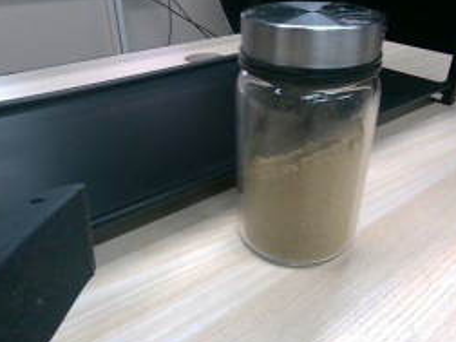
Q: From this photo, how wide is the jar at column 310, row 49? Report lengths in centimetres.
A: 6.8 centimetres
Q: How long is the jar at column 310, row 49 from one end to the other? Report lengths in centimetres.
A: 14.2 centimetres
